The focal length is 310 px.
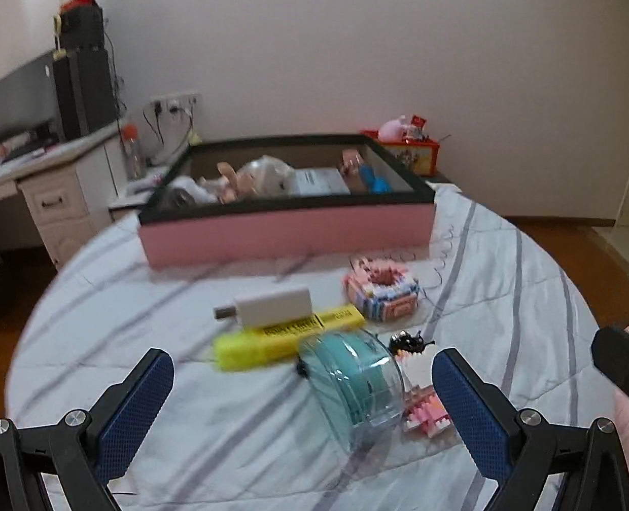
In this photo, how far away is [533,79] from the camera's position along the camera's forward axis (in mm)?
1279

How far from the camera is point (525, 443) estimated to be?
0.05m

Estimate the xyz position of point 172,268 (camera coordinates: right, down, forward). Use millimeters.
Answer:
(-130, 12, 266)

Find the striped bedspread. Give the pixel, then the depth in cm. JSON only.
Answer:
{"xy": [256, 475], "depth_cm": 12.5}

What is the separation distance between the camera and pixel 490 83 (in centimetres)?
129.9

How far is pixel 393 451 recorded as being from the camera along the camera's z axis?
137mm

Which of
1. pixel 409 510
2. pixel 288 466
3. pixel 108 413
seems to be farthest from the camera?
pixel 288 466

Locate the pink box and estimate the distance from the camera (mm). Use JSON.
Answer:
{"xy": [286, 231], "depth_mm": 272}

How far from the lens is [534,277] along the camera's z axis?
0.25 m

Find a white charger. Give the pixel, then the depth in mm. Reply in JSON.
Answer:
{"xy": [269, 307], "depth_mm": 195}

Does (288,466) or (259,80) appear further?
(259,80)

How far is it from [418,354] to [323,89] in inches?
53.33

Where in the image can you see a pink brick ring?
(381, 290)

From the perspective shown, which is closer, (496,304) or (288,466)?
(288,466)

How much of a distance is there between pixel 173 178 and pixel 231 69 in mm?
1099

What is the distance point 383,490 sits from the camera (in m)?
0.12

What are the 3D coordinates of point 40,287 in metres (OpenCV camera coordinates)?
(-1.544, 0.176, 1.258)

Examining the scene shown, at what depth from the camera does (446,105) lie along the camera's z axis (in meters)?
1.36

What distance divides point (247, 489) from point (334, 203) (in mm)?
221

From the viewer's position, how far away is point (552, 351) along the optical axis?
7.07 inches

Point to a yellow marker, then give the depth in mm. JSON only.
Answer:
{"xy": [279, 338], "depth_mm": 191}

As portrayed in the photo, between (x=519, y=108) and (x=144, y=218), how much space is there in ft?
6.39

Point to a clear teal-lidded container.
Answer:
(351, 386)
